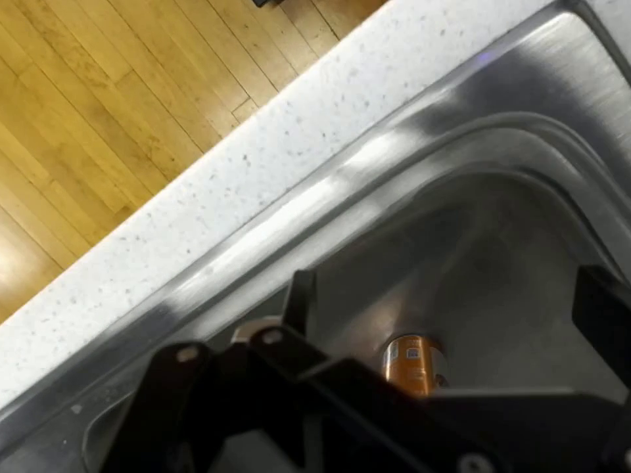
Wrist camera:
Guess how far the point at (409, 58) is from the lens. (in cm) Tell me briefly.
About 21.3 cm.
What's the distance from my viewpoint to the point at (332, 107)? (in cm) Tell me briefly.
Maybe 22.6 cm.
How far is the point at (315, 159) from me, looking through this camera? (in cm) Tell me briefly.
Around 23.5 cm.
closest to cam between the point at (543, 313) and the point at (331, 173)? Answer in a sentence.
The nearer one is the point at (331, 173).
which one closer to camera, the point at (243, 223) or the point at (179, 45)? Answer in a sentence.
The point at (243, 223) is closer.
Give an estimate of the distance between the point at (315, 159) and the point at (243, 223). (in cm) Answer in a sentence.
It's about 5.1 cm.
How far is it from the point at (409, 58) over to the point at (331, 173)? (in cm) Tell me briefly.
Approximately 6.3 cm.
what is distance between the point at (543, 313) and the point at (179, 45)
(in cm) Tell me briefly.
Around 98.9 cm.
